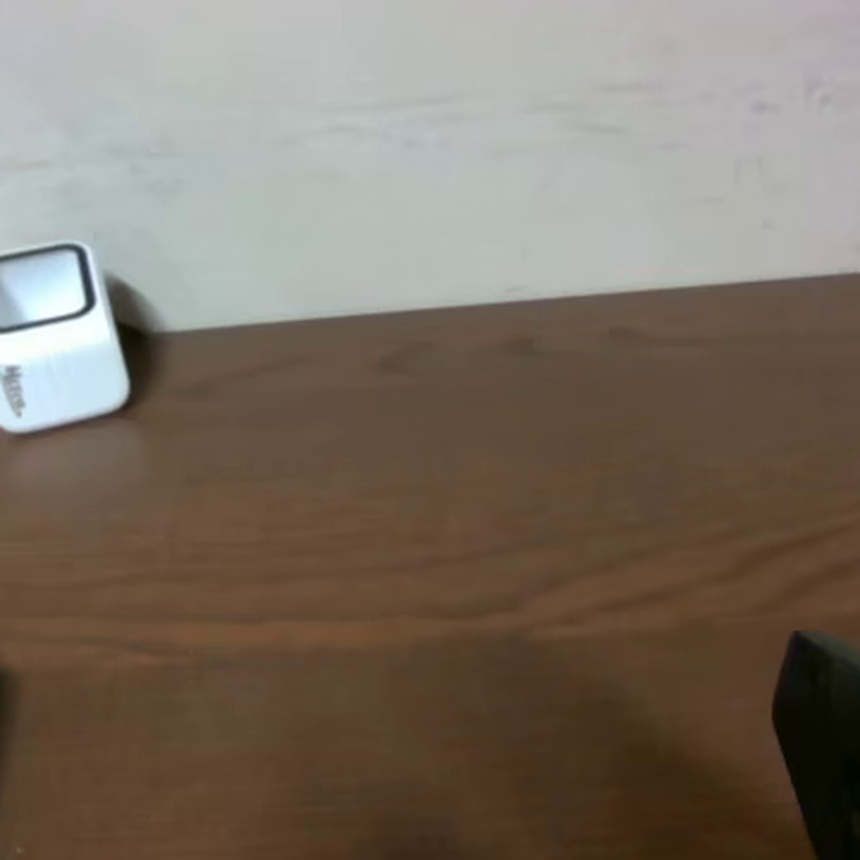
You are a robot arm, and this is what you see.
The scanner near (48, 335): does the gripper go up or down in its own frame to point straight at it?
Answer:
down
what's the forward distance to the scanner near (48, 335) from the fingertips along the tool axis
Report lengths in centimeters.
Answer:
37.9 centimeters
